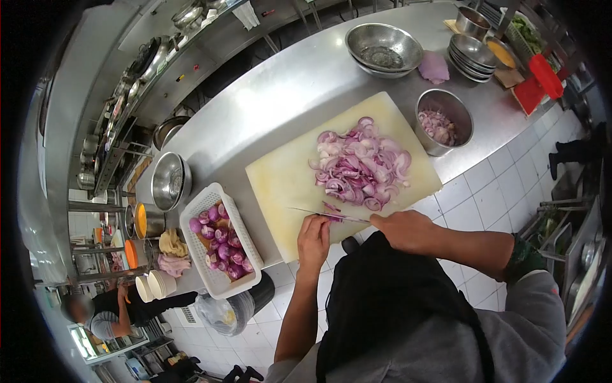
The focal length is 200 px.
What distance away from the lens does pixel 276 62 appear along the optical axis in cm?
62.5

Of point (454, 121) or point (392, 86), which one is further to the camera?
point (392, 86)

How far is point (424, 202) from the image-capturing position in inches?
50.16

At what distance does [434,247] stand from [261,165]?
48.5 cm

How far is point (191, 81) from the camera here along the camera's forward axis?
137.9 cm

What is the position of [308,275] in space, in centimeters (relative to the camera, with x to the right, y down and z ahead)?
(-2.2, 18.3, 41.5)

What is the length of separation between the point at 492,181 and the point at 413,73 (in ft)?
4.779

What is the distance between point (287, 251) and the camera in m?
0.505

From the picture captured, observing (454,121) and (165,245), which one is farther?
(165,245)

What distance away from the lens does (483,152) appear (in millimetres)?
431

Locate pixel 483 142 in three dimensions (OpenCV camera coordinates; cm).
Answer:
(50.9, -15.9, 42.9)

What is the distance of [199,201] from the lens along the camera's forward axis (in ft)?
1.845

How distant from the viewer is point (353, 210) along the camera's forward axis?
0.470 metres

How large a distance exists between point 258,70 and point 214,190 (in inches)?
19.61

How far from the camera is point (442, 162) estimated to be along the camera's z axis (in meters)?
0.463

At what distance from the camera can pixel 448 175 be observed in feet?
1.469

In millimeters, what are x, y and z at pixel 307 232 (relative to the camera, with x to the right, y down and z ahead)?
(-24, 85, 429)

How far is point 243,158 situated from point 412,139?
0.518 metres

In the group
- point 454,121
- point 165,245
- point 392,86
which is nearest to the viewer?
point 454,121

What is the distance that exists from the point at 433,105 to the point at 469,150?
172mm

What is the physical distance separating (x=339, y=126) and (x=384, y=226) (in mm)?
291

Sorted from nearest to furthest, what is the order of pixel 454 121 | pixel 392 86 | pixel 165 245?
pixel 454 121
pixel 392 86
pixel 165 245

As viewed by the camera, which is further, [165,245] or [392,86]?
[165,245]
